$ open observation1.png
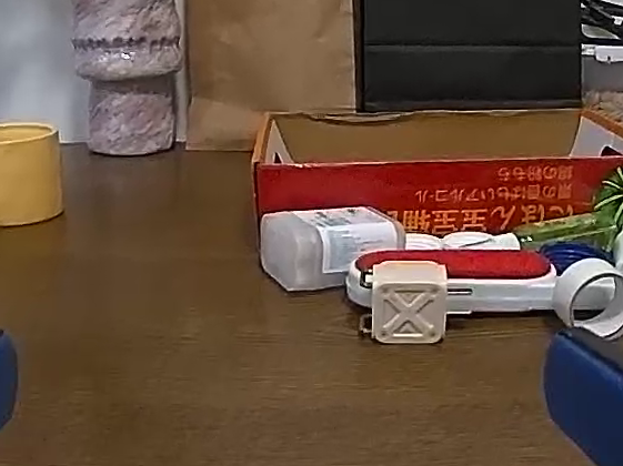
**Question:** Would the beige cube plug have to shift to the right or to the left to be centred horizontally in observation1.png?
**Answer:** Left.

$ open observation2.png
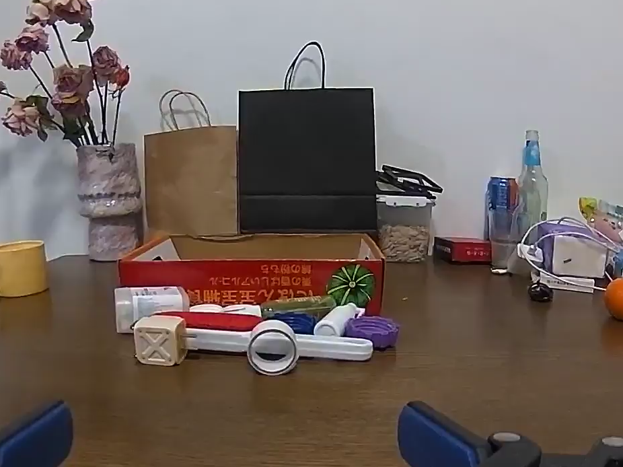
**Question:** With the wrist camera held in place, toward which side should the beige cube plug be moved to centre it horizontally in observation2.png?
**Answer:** Right.

